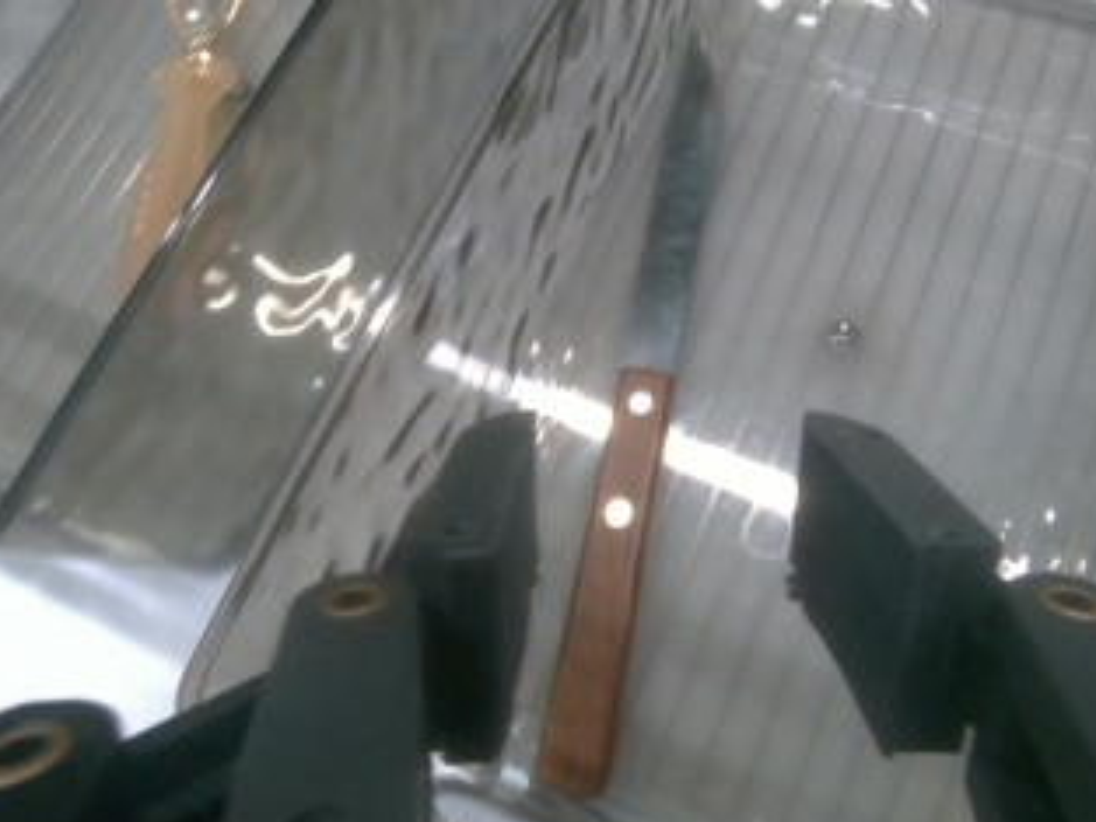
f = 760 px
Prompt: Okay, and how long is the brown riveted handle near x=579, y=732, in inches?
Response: 4 in.

